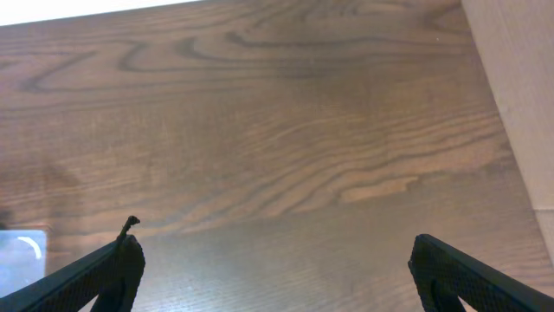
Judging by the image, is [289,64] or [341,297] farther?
[289,64]

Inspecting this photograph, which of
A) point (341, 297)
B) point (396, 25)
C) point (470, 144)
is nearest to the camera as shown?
point (341, 297)

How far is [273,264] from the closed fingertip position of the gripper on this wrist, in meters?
0.300

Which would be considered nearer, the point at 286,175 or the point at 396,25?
the point at 286,175

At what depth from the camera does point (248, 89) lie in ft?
1.376

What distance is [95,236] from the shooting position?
0.373 metres

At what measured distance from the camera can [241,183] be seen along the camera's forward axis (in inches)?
15.45

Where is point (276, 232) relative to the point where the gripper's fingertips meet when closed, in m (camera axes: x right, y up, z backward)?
(0.003, -0.071, -0.287)

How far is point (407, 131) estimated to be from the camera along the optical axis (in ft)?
1.362

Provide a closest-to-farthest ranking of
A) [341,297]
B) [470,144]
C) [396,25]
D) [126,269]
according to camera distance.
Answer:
[126,269] < [341,297] < [470,144] < [396,25]

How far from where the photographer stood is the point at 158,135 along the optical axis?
402mm

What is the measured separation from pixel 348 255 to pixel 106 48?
467 mm

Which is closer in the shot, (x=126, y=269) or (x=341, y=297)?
(x=126, y=269)

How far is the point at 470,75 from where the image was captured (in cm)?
43.6

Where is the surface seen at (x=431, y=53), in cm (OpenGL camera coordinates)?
(24.9, 16.0, -44.1)

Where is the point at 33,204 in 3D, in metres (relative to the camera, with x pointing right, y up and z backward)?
(-0.327, -0.068, -0.377)

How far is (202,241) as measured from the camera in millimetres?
376

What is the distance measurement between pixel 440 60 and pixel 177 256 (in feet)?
1.599

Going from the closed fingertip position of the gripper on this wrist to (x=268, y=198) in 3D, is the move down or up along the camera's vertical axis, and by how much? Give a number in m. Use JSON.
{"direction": "down", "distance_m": 0.026}

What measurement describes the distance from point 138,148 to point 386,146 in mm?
356

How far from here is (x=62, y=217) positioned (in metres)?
0.376

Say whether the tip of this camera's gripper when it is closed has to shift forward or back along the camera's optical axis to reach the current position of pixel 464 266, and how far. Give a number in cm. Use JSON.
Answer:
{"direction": "back", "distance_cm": 2.5}

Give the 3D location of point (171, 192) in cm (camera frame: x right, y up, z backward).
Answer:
(-14.2, -5.3, -38.7)

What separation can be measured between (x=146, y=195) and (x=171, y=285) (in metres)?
0.124

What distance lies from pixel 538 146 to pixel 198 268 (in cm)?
48.7

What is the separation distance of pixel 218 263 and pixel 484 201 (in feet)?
1.258

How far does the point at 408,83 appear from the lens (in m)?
0.430
